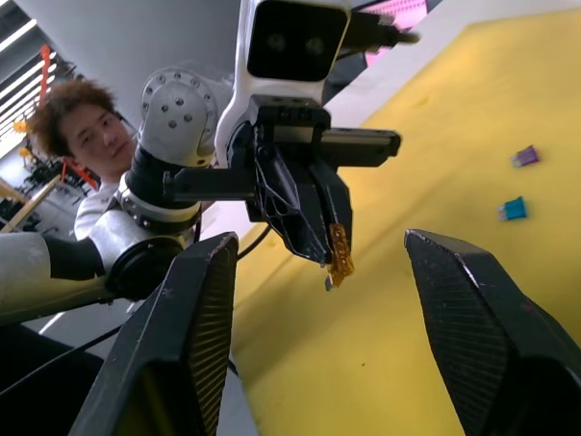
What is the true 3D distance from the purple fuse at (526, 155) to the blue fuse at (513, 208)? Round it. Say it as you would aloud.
Six centimetres

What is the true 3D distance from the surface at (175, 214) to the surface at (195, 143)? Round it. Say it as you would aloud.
Seven centimetres

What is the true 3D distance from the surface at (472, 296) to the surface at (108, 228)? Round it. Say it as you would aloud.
Thirty centimetres

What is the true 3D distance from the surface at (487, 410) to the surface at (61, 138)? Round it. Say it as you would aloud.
Ninety-nine centimetres

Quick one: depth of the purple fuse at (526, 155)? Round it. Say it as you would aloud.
Thirty centimetres

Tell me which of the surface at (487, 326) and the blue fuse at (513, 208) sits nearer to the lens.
The surface at (487, 326)

